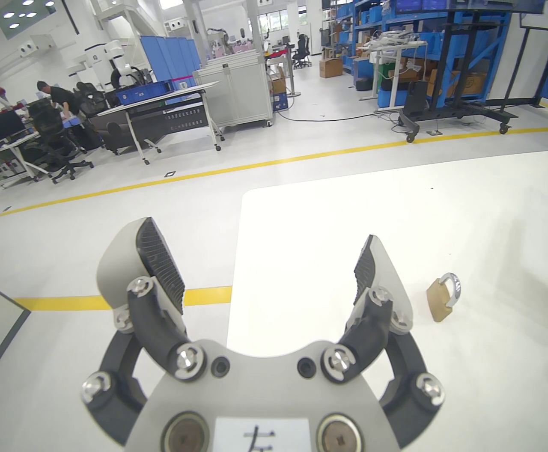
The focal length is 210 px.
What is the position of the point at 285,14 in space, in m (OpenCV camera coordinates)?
(0.570, -6.397, 5.767)

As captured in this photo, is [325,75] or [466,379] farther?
[325,75]

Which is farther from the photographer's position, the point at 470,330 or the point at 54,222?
the point at 54,222

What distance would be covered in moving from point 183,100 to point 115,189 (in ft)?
4.674

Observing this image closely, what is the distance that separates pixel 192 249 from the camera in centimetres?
149.0

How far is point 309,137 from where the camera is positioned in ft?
8.312

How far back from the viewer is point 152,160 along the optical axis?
293.5 cm

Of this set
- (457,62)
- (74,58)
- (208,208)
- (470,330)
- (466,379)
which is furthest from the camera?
(74,58)

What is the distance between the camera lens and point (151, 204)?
2.057 m

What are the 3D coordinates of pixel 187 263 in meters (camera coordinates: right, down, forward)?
(-0.544, 0.251, 1.408)

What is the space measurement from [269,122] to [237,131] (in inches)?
20.64

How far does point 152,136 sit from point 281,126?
1.818 metres

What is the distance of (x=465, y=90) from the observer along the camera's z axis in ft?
7.303

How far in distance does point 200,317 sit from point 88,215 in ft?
6.553

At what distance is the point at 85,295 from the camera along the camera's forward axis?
138.5cm

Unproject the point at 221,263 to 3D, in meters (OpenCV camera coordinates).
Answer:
(-0.295, 0.242, 1.347)

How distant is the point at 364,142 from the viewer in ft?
7.192

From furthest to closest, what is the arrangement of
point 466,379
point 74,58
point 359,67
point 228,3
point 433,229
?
1. point 359,67
2. point 74,58
3. point 228,3
4. point 433,229
5. point 466,379

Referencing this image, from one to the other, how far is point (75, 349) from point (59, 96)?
4.020m

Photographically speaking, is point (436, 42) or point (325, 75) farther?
point (325, 75)

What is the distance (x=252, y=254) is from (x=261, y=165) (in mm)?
1956

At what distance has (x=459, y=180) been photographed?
1.378 feet

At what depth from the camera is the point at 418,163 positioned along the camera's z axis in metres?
1.723
